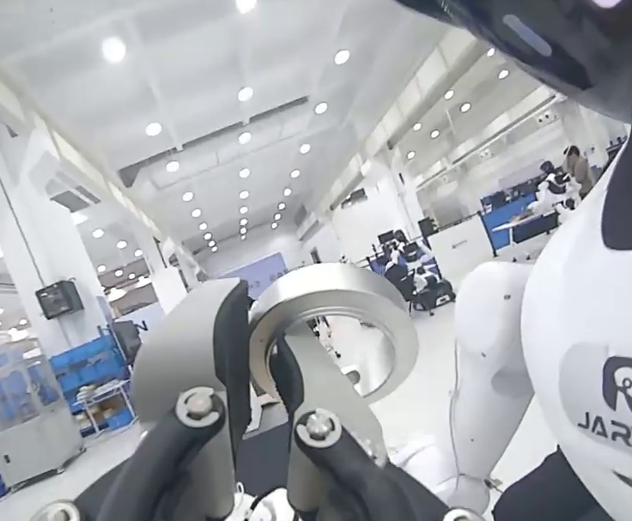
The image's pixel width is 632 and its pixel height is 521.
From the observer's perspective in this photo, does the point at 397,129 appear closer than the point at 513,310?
No

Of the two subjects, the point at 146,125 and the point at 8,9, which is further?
the point at 146,125

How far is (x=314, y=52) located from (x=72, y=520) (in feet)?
24.603

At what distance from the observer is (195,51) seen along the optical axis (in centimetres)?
572.5

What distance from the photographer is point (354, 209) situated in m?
8.189

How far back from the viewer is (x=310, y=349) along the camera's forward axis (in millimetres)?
114

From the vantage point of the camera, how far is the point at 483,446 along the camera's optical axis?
51.7 centimetres

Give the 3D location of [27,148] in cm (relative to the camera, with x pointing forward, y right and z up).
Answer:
(505.2, -372.0, 149.1)

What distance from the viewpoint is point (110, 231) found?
293.71 inches

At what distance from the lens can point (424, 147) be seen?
8.544 meters

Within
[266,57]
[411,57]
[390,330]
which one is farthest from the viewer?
[411,57]

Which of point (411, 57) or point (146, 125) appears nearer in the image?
point (146, 125)

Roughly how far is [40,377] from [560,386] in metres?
6.869

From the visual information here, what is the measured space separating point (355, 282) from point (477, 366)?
0.414m

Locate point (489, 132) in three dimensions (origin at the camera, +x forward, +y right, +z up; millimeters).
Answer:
(8204, 3092, 2276)

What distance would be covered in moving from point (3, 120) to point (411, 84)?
6723 millimetres

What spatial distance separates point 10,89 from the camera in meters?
4.738

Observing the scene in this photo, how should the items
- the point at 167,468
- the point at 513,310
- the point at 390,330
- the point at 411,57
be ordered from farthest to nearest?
the point at 411,57, the point at 513,310, the point at 390,330, the point at 167,468

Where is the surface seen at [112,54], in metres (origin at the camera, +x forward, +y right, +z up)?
(5.095, -2.499, 2.562)

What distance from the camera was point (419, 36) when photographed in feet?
24.372

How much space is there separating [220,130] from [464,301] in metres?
7.853

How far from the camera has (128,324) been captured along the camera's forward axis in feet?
21.976

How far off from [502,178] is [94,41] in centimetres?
687.4
